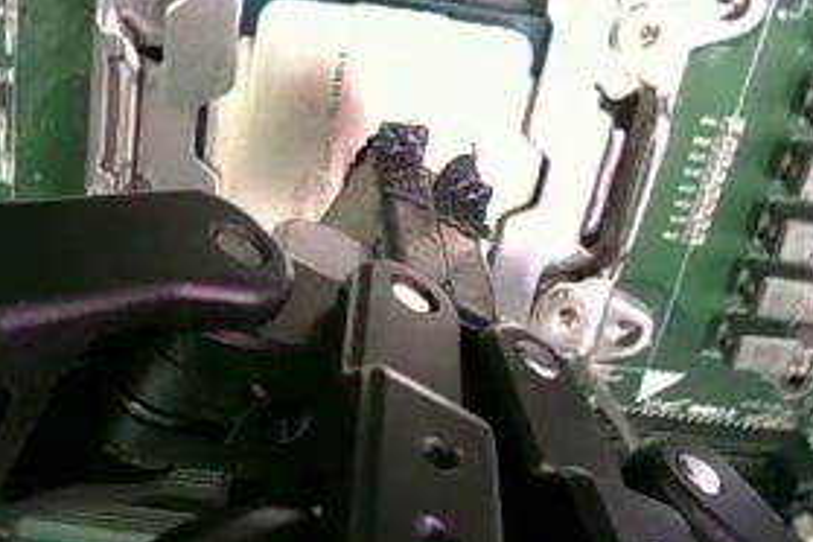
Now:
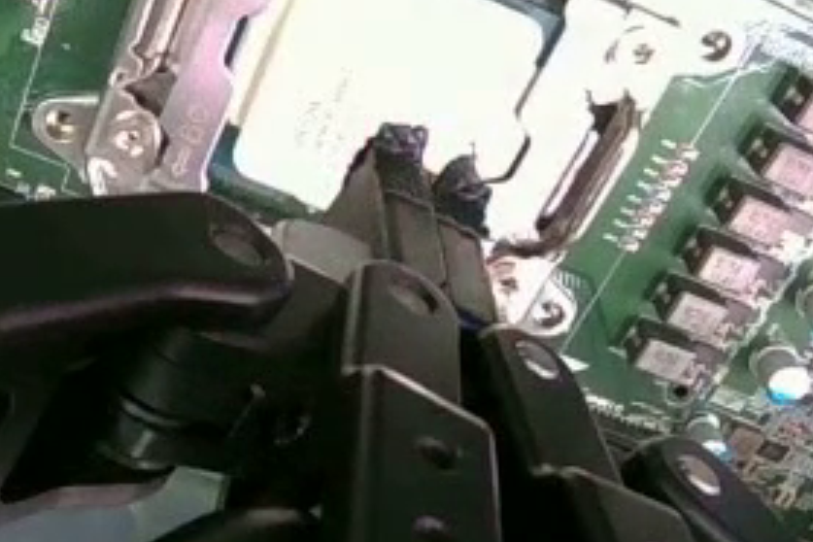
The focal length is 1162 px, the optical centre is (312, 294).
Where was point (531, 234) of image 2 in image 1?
[578, 252]
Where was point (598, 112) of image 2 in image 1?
[617, 107]
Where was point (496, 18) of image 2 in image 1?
[474, 38]
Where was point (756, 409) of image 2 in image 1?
out of view
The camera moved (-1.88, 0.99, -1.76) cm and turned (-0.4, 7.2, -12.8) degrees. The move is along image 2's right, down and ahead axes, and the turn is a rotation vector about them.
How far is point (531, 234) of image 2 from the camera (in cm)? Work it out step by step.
Same point in image 1: (578, 252)
Lens distortion: small
Corrected for the turn = (578, 252) rotated by (0.4, -7.2, 12.8) degrees = (433, 288)
Parallax in x = 433 − 531 = -98 px
Pixels from centre = 433 − 312 = 121 px
Depth = (focal length × move right − pixels from centre × move ahead) ÷ parallax = (1162 × (-1.88) − 121 × (-1.76)) ÷ (-98) = (-2184.56 − (-212.96)) ÷ (-98) = -1971.6 ÷ (-98) = 20.1 cm
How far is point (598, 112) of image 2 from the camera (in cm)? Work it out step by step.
Same point in image 1: (617, 107)
Lens distortion: small
Corrected for the turn = (617, 107) rotated by (0.4, -7.2, 12.8) degrees = (500, 158)
Parallax in x = 500 − 598 = -98 px
Pixels from centre = 500 − 312 = 188 px
Depth = (focal length × move right − pixels from centre × move ahead) ÷ parallax = (1162 × (-1.88) − 188 × (-1.76)) ÷ (-98) = (-2184.56 − (-330.88)) ÷ (-98) = -1853.68 ÷ (-98) = 18.9 cm
